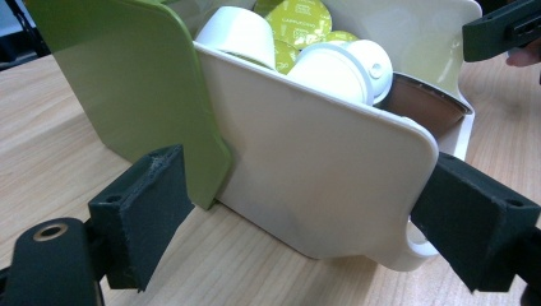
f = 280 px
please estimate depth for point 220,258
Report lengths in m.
~0.164 meters

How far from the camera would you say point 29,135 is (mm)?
~243 millimeters

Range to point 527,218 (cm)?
~5.6 centimeters

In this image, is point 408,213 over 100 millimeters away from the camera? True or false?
false

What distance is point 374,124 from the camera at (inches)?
~2.8 inches

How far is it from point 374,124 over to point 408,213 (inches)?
~1.3 inches

